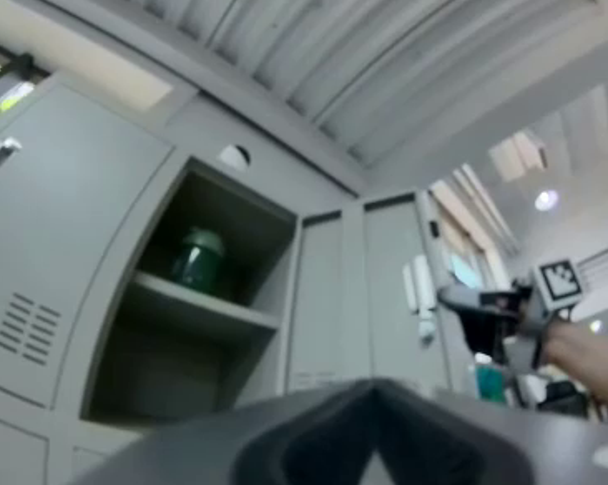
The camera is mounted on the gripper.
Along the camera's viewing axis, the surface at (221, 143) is 1.15 m out.
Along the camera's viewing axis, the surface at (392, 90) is 1.24 m out.
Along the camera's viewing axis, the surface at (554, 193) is 3.79 m out.
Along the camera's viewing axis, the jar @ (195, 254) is 0.47 m out.
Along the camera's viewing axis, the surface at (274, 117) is 1.28 m out.
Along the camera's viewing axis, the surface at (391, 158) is 1.51 m out.
